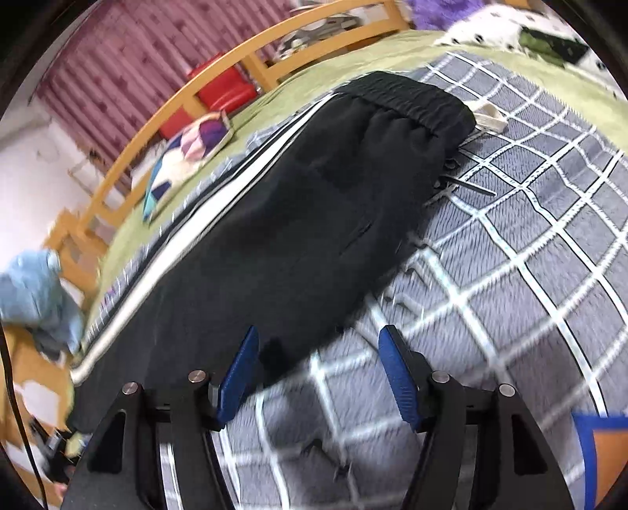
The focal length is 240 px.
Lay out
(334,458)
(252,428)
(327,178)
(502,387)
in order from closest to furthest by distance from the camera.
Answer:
(502,387) → (334,458) → (252,428) → (327,178)

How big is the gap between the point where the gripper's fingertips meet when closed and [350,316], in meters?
0.021

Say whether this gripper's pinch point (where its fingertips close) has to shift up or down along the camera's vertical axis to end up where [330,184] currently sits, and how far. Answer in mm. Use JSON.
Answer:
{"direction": "up", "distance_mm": 97}

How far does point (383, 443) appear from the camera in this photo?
0.089 metres

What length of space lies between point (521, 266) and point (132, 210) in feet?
4.124

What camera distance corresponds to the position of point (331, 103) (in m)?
0.189

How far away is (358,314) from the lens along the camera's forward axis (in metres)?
0.136

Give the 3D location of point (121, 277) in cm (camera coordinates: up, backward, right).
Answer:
(-2.5, -45.5, -48.9)

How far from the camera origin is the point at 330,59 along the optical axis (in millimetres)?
652

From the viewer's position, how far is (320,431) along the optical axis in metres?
0.107

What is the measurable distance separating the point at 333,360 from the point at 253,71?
0.972 meters

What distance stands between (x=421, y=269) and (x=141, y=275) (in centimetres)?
40.9

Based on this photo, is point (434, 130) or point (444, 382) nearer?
point (444, 382)

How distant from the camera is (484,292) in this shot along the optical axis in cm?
10.4

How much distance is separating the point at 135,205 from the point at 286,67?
877mm

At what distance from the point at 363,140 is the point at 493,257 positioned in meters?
0.123

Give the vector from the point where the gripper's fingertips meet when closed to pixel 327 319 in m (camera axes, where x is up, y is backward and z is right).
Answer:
(0.007, -0.007, 0.004)

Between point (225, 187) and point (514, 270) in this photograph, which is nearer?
point (514, 270)

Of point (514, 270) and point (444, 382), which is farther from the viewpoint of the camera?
point (514, 270)

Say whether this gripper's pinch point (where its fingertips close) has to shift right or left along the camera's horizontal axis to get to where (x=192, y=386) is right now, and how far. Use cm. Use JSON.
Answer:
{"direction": "left", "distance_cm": 4.5}

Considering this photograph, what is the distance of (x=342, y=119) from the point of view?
0.177 m

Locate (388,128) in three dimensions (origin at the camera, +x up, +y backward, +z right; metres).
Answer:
(0.103, -0.154, 0.052)

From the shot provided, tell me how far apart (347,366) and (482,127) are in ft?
0.751

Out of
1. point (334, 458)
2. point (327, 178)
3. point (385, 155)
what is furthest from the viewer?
point (327, 178)

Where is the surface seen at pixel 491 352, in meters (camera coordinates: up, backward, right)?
(-0.040, -0.087, 0.081)

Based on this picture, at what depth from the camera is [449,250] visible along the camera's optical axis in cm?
12.7

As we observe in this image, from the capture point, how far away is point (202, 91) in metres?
1.395
